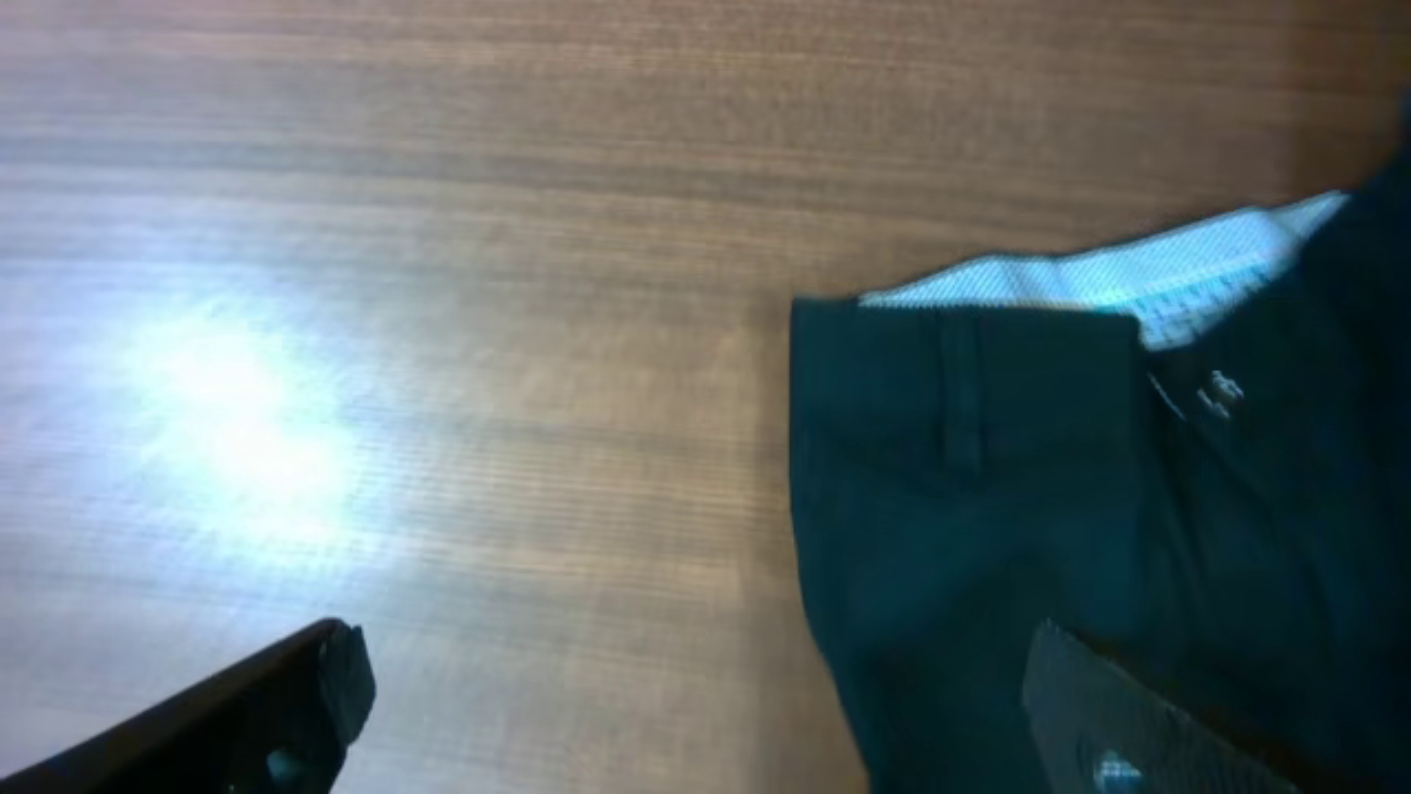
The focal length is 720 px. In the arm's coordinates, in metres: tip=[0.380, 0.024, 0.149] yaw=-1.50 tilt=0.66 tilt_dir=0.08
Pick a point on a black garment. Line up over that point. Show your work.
Black garment: pixel (1041, 475)
Going straight down, the gripper lands at: (705, 599)
Error right in the image: about 0.097 m
Error up in the image: about 0.037 m
Image right, in the arm's axes = (cos(yaw), sin(yaw)) = (cos(-1.50), sin(-1.50)) = (0.071, -0.997)
Image up, in the arm's axes = (-sin(yaw), cos(yaw)) = (0.997, 0.071)
Move = error right * image right + error up * image up = 0.097 * (0.071, -0.997) + 0.037 * (0.997, 0.071) = (0.044, -0.094) m
Target = tip + move = (0.380, 0.024) + (0.044, -0.094) = (0.424, -0.070) m
Length of the move = sqrt(0.044^2 + (-0.094)^2) = 0.104 m
Lined up before the move (within 0.02 m)? 0.104 >= 0.02, so no
